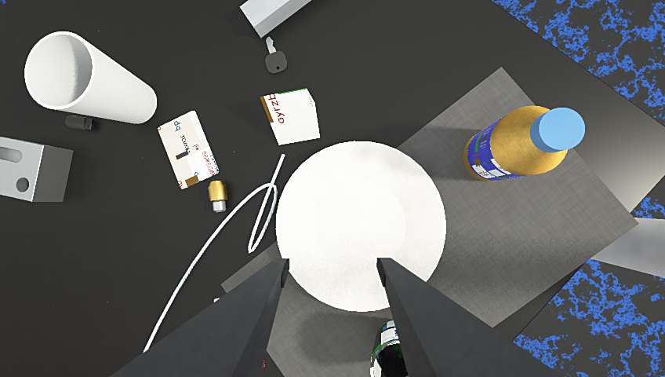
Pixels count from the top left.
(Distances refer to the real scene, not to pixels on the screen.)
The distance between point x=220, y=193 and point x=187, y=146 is 8.1 cm.
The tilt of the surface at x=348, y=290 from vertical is 68°.
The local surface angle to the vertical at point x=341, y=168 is 67°.
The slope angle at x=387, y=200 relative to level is 0°.
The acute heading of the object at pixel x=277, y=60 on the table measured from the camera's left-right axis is 72°.
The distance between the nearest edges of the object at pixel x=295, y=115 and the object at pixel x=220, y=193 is 8.0 cm.
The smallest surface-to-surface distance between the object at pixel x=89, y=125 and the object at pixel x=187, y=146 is 8.8 cm.
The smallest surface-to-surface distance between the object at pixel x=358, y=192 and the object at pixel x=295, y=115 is 2.7 cm.
